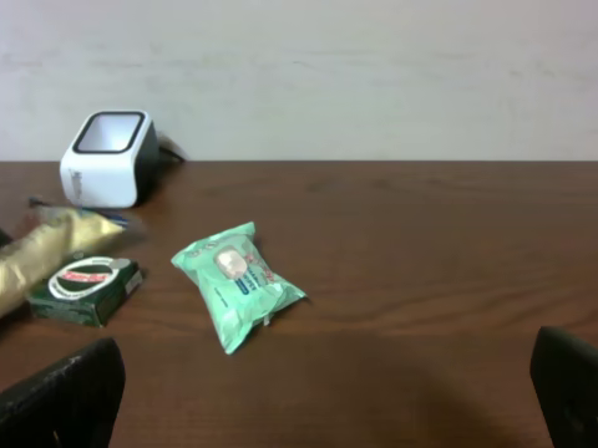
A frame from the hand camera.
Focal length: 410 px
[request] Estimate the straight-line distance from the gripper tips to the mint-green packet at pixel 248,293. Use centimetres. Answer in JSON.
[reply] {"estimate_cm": 22.7}
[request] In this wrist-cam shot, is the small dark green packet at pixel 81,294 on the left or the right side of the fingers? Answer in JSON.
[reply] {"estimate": "left"}
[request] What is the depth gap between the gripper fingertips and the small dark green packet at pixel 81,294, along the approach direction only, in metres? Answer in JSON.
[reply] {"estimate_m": 0.193}
